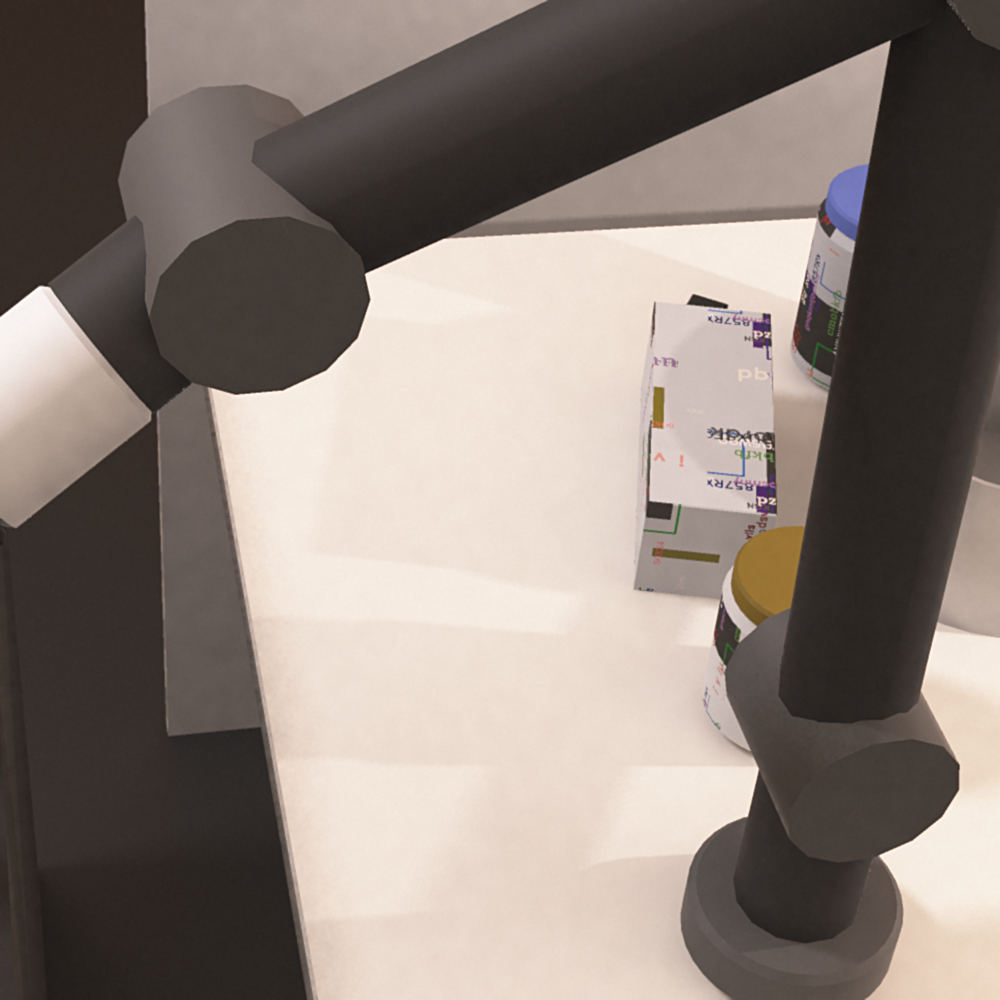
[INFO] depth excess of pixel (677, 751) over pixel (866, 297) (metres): 0.4
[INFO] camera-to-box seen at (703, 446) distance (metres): 1.4
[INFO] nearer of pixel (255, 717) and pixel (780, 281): pixel (780, 281)
